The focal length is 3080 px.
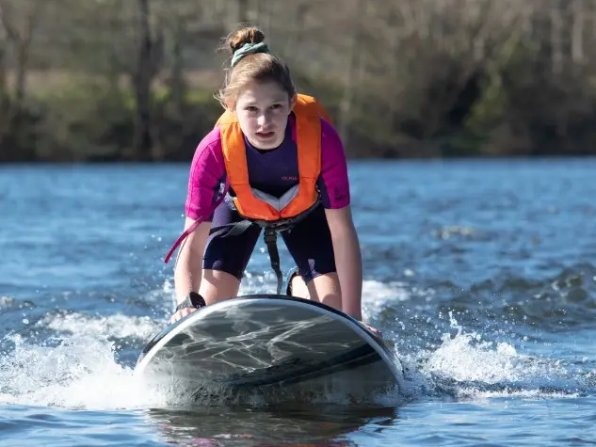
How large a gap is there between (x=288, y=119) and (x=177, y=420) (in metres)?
1.58

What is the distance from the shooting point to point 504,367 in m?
18.2

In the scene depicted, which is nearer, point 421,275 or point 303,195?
point 303,195

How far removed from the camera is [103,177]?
77269 millimetres

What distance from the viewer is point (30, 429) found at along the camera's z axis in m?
14.1

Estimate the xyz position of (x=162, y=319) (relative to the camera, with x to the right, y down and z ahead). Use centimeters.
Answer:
(-103, 73, 2341)

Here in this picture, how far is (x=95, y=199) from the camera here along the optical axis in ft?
184

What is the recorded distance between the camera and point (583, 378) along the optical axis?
1738 centimetres

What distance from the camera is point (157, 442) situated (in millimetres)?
13428

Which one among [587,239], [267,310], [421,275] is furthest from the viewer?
[587,239]

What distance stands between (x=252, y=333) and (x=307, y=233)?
1.25m

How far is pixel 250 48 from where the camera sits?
48.9ft

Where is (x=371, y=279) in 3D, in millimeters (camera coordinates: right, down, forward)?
(668, 514, 28094)

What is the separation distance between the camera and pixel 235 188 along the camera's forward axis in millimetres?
14975

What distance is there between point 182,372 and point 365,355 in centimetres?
90

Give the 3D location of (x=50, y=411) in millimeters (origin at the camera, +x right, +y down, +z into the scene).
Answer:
(-1215, 925, 15106)

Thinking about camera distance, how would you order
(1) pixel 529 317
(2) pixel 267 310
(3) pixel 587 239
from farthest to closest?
(3) pixel 587 239 > (1) pixel 529 317 > (2) pixel 267 310

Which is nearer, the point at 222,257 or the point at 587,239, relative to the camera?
the point at 222,257

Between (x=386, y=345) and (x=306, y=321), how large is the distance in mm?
1189

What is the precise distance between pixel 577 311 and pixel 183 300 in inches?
382

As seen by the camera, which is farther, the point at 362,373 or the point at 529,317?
the point at 529,317

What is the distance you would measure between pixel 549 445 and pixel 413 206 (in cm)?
3788

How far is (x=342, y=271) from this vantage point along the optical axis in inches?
594
